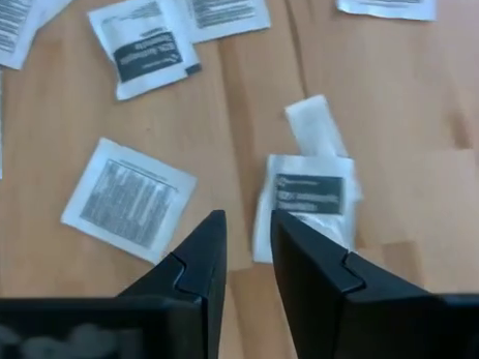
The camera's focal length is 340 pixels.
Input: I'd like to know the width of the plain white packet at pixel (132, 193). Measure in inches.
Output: 2.3in
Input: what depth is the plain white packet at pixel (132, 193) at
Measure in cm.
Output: 17.9cm
